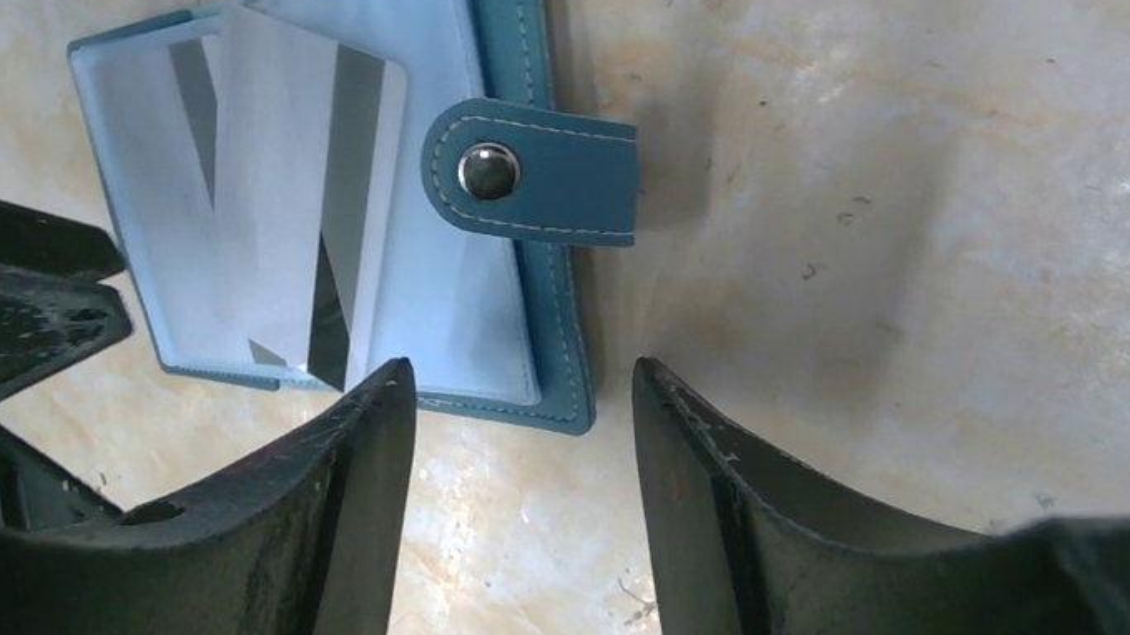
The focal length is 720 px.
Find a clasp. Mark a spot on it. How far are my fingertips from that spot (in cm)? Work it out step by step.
Where the fingertips would meet: at (524, 372), depth ≈ 14.9 cm
Clasp: at (529, 172), depth ≈ 11.7 cm
Forward = object depth − fingertip depth = 11.7 − 14.9 = -3.2 cm
Right of the fingertips ≈ 0.2 cm
Down from the fingertips ≈ -3.7 cm
Distance = √(forward² + right² + down²) = √((-3.2)² + 0.2² + (-3.7)²) = 4.9 cm
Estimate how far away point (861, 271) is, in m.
0.126
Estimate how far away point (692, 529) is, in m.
0.091
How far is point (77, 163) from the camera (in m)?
0.229
